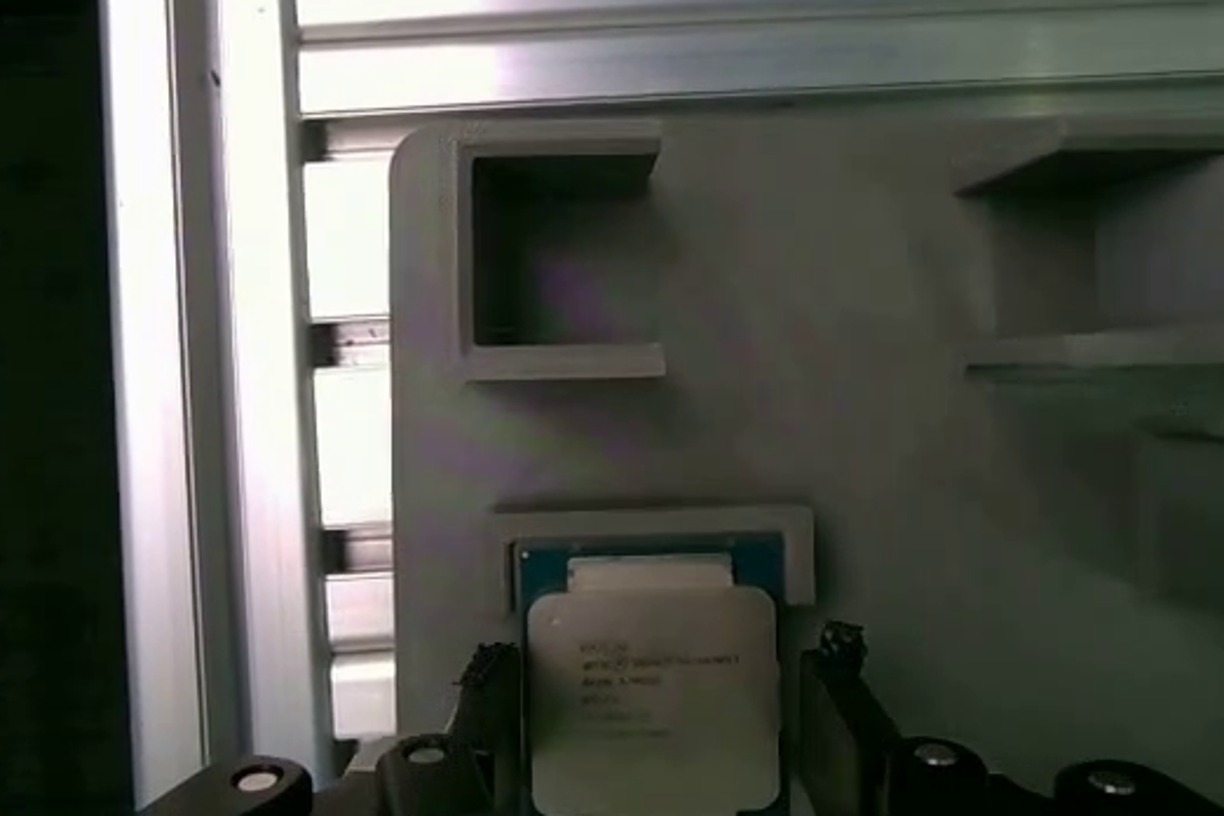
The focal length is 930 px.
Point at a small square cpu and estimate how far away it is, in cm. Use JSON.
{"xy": [650, 646], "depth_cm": 15.8}
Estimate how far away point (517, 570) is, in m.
0.16
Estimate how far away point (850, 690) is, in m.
0.13
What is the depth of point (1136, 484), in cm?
17.7
